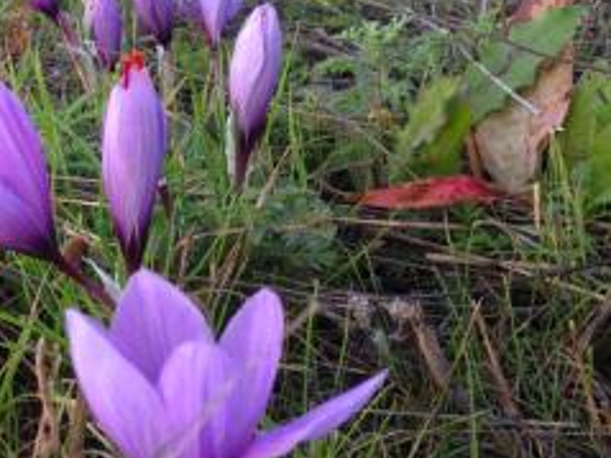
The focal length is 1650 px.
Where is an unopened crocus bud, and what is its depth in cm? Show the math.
Position in the image: (134, 157)
Edges: (131, 269), (136, 52)
Span in the image = √((136 − 131)² + (269 − 52)²) = 217 px
Physical span ≈ 4.5 cm
Depth = focal length × physical span / span in the image = 1650 × 4.5 / 217 = 34.2 cm
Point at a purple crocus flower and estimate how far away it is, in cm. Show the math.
Position in the image: (195, 390)
Edges: (67, 323), (323, 436)
Span in the image = √((323 − 67)² + (436 − 323)²) = 280 px
Physical span ≈ 4.6 cm
Depth = focal length × physical span / span in the image = 1650 × 4.6 / 280 = 27.1 cm
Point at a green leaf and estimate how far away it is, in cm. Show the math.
Position in the image: (517, 60)
Edges: (469, 103), (584, 8)
Span in the image = √((584 − 469)² + (103 − 8)²) = 149 px
Physical span ≈ 4.4 cm
Depth = focal length × physical span / span in the image = 1650 × 4.4 / 149 = 48.7 cm
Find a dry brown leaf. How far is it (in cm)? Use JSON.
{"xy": [538, 111], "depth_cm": 45.8}
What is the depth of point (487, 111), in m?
0.479
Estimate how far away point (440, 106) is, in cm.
46.9
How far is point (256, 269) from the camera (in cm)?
43.8
